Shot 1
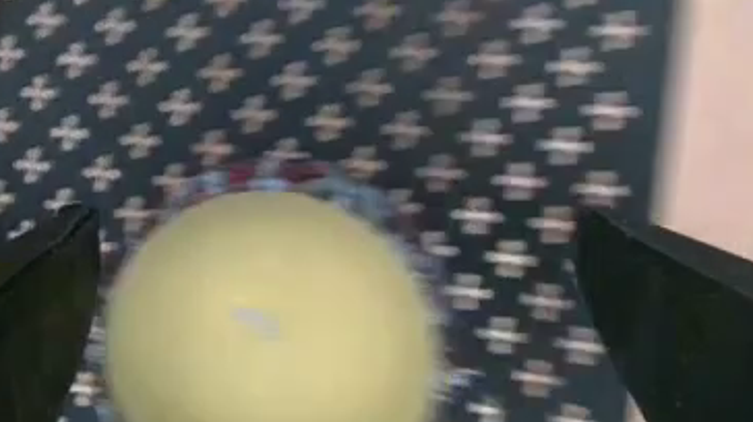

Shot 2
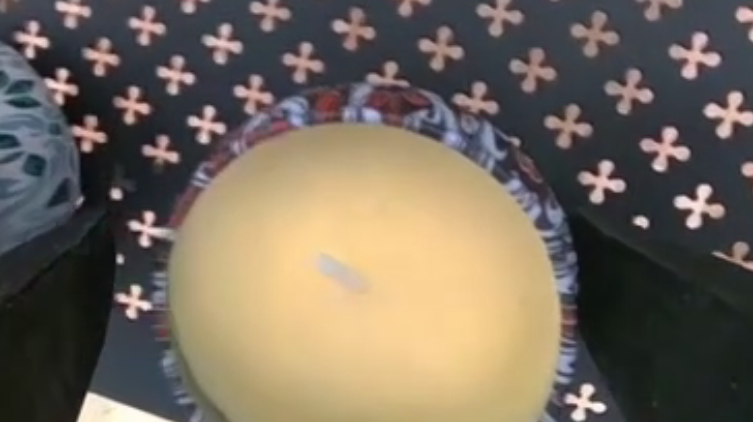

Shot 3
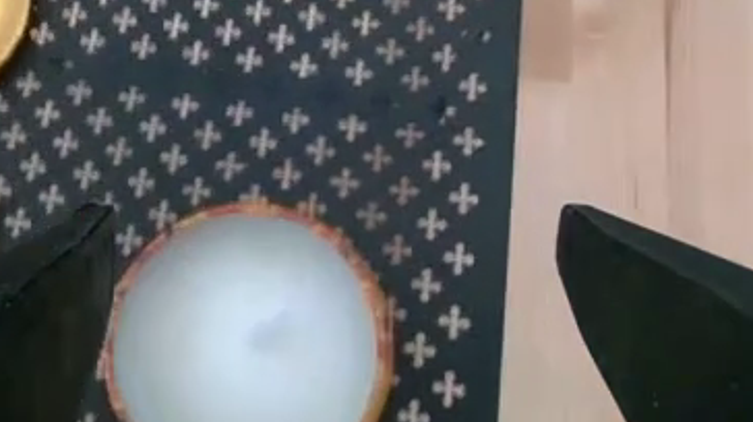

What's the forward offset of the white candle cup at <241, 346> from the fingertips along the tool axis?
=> Roughly 1.7cm.
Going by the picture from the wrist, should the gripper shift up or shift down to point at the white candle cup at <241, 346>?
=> Down.
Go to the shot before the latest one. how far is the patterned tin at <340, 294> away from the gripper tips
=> Roughly 1.6cm.
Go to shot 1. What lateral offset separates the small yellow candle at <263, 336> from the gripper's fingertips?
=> Left 1.4cm.
